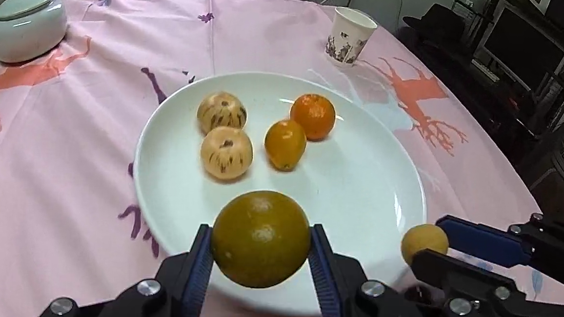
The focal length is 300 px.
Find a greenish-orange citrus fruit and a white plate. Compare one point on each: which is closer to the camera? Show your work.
Greenish-orange citrus fruit: pixel (261, 237), depth ≈ 10.2 cm
White plate: pixel (357, 216), depth ≈ 25.1 cm
Depths: 10.2 < 25.1
Closer to the camera: greenish-orange citrus fruit
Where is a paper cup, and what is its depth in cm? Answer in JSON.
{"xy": [350, 36], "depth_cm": 41.2}
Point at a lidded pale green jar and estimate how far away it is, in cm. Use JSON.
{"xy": [28, 23], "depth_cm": 29.3}
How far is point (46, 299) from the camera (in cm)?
15.1
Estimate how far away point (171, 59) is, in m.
0.379
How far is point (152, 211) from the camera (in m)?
0.189
